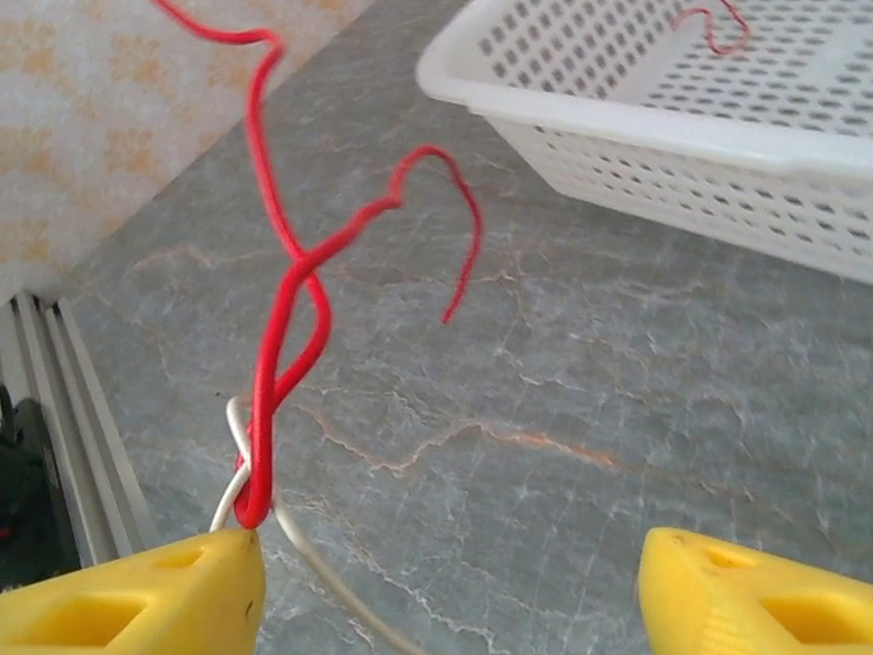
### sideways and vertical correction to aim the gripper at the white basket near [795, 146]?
Before approaching the white basket, the arm must first move 0.099 metres right and 0.043 metres up.

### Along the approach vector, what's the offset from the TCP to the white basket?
The white basket lies ahead of the gripper tips, along the gripper axis, by 0.111 metres.

